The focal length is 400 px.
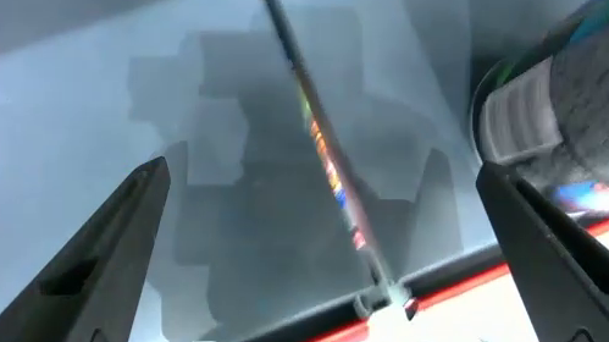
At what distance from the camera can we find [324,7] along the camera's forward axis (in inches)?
6.87

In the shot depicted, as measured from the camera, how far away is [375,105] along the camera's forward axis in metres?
0.167

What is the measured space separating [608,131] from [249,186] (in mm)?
115

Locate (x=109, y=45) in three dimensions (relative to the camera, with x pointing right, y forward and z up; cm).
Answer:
(-8.1, 16.7, 5.2)

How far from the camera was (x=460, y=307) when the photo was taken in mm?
159

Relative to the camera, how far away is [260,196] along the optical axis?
6.24 inches

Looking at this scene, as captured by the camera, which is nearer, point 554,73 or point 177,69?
point 554,73

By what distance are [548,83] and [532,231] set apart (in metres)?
0.051

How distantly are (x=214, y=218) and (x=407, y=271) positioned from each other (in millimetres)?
78

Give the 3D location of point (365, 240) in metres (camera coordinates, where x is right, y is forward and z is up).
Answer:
(0.024, 0.157, -0.027)

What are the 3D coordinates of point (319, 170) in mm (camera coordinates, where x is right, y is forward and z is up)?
(6, 162, 0)

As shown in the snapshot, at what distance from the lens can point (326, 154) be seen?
163mm

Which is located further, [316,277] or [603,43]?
[316,277]

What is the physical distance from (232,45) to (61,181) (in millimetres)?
87

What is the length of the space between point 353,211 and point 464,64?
7.9 cm

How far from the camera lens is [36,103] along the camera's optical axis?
0.161 metres

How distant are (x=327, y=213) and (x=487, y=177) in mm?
59

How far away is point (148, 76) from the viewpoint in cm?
16.5

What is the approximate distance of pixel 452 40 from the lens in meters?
0.174

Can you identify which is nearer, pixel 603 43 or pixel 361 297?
pixel 603 43

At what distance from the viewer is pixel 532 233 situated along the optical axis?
0.103m
